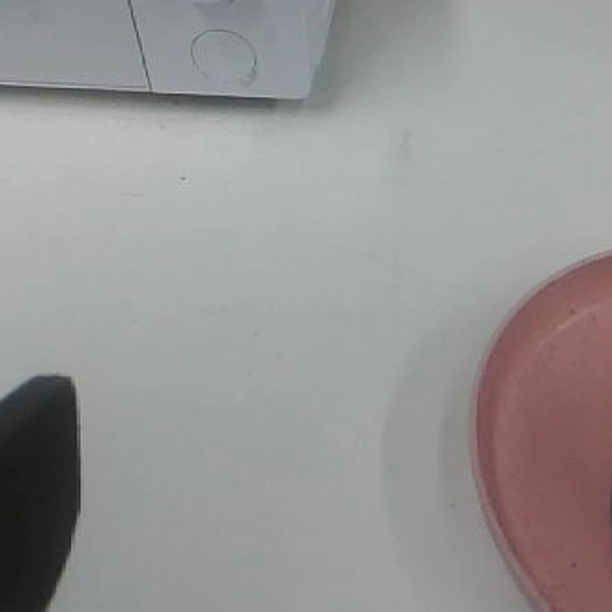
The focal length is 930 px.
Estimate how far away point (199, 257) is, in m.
0.473
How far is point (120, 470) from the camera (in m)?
0.400
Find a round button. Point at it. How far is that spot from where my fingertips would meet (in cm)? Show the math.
Where the fingertips would meet: at (396, 520), depth ≈ 11.6 cm
Round button: at (225, 58), depth ≈ 50.6 cm
Forward = object depth - fingertip depth = 50.6 - 11.6 = 39.0 cm
Right of the fingertips ≈ -7.6 cm
Down from the fingertips ≈ -11.8 cm
Distance = √(forward² + right² + down²) = √(39.0² + (-7.6)² + (-11.8)²) = 41.4 cm
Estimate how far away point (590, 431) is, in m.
0.383
